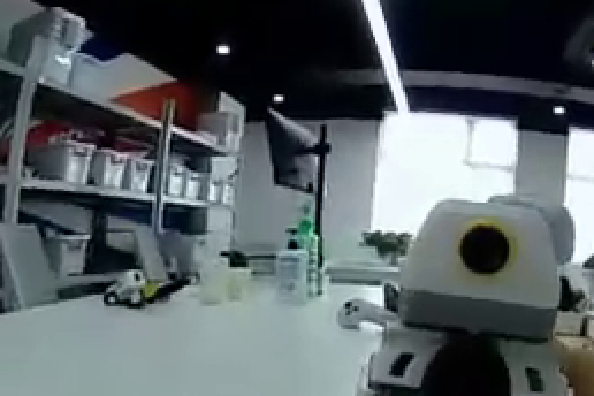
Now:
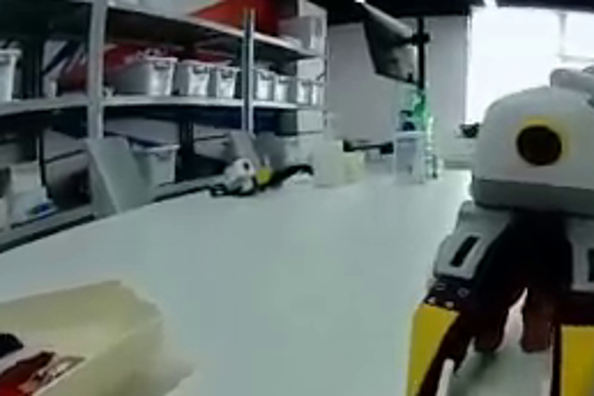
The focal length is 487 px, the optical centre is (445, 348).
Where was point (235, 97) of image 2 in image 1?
[148, 191]
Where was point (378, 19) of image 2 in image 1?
[283, 126]
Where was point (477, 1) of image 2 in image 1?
[390, 106]
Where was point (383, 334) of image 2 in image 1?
out of view
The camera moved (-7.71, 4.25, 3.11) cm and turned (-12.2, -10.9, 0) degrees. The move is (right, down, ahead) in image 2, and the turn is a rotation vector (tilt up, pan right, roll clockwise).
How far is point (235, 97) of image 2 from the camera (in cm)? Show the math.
In image 1: (148, 191)
Lens distortion: too large to triangulate
Depth ≈ 294.1 cm
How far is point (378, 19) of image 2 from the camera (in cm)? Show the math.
In image 1: (283, 126)
Lens distortion: too large to triangulate
Depth ≈ 172.3 cm
